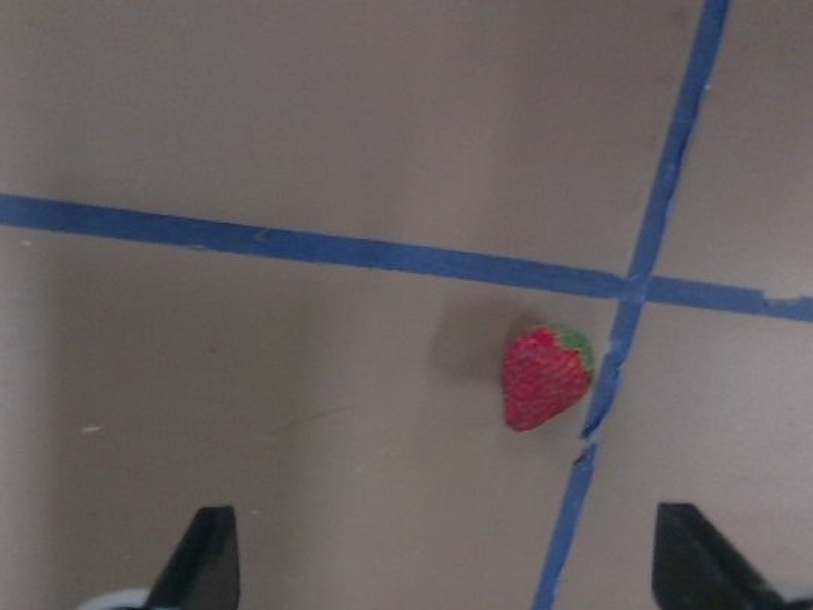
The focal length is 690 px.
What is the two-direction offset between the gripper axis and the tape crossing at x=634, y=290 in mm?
right by 75 mm, then up by 41 mm
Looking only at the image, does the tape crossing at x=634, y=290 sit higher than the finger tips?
yes
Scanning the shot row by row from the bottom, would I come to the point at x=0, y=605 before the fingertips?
yes
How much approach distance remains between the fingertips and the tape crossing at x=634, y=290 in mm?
110 mm
